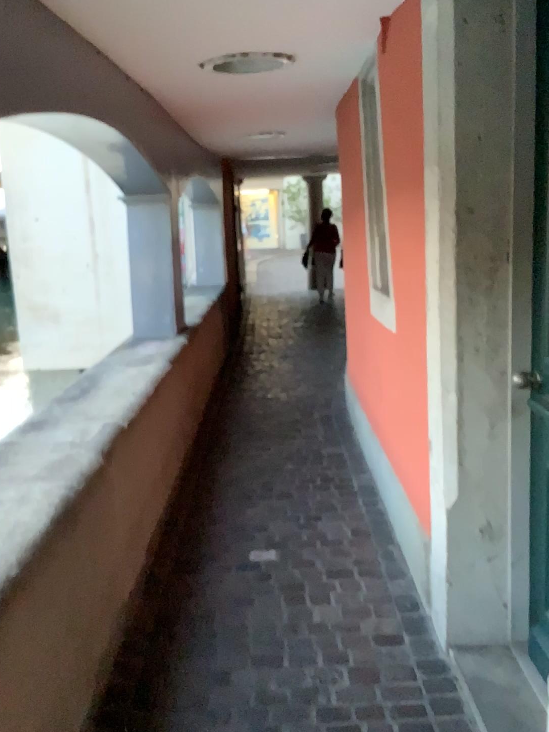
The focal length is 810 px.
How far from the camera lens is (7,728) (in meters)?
1.61

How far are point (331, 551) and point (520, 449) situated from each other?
108 centimetres

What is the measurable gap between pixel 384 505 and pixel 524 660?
106 cm

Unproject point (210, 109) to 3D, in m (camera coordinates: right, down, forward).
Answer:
(-0.38, -1.53, 4.78)

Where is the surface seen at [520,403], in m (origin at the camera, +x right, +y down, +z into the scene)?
(0.72, 0.11, 2.36)

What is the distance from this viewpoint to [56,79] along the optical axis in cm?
238

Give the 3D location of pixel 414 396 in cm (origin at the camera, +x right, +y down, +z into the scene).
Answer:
(50, 11, 288)

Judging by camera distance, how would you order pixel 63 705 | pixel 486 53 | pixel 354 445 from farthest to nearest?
pixel 354 445, pixel 486 53, pixel 63 705

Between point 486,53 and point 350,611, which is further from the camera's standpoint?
point 350,611

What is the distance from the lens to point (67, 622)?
2.04m

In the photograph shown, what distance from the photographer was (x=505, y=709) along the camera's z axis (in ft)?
7.03

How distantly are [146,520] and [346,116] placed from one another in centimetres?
270

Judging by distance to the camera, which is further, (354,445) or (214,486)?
(354,445)

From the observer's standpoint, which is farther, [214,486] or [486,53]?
[214,486]

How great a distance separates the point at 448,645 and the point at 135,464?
4.22 feet

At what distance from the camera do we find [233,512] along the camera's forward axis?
363 centimetres

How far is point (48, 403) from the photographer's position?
3.18 metres

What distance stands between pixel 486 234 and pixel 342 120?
105 inches

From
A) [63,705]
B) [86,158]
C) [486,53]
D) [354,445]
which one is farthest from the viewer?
[354,445]

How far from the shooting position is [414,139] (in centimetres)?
258

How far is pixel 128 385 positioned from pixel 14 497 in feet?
4.64

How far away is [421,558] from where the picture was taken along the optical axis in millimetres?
2903

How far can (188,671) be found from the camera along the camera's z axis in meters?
2.42
